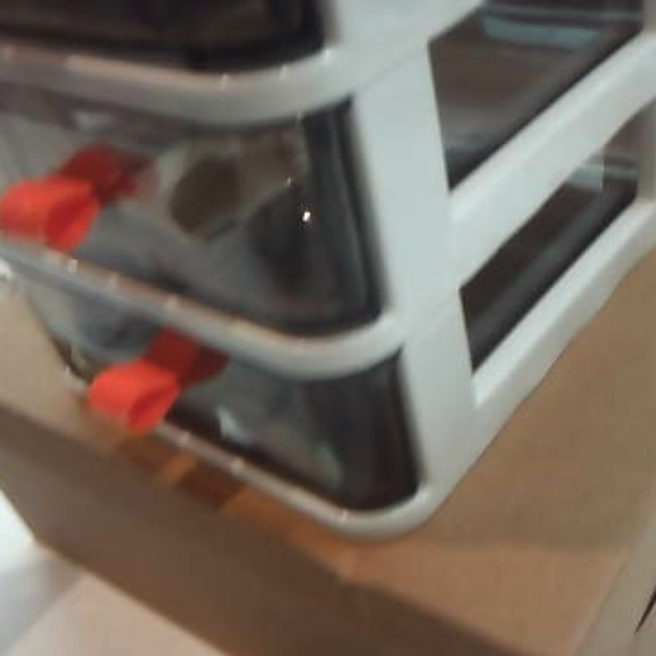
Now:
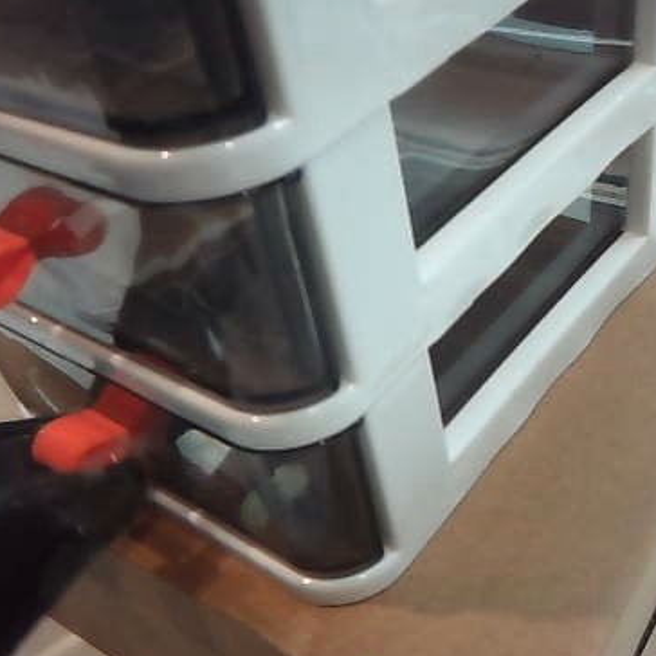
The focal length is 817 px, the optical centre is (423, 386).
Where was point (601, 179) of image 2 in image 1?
[612, 148]
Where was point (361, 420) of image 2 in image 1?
[399, 351]
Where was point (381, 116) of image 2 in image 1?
[420, 56]
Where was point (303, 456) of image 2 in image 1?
[345, 388]
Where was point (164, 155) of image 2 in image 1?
[227, 82]
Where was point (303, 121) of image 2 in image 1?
[355, 50]
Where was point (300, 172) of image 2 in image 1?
[350, 100]
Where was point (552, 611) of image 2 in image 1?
[578, 537]
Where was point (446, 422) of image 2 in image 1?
[474, 367]
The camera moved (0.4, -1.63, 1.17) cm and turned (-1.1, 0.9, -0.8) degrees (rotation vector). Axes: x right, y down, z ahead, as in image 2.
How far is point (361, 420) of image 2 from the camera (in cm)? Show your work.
In image 1: (399, 351)
Lens distortion: small
With the camera's turn undone = (399, 351) rotated by (1.1, -0.9, 0.8) degrees = (387, 335)
Disparity in y = 335 - 420 = -85 px
Pixels from centre = 335 - 386 = -51 px
Depth = (focal length * move down - pixels from centre * move ahead) / disparity = (817 * (-1.63) - (-51) * 1.17) / (-85) = (-1331.71 - (-59.67)) / (-85) = -1272.04 / (-85) = 15.0 cm
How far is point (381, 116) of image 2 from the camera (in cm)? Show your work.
In image 1: (420, 56)
Lens distortion: small
With the camera's turn undone = (420, 56) rotated by (1.1, -0.9, 0.8) degrees = (412, 37)
Disparity in y = 37 - 116 = -79 px
Pixels from centre = 37 - 386 = -349 px
Depth = (focal length * move down - pixels from centre * move ahead) / disparity = (817 * (-1.63) - (-349) * 1.17) / (-79) = (-1331.71 - (-408.33)) / (-79) = -923.38 / (-79) = 11.7 cm
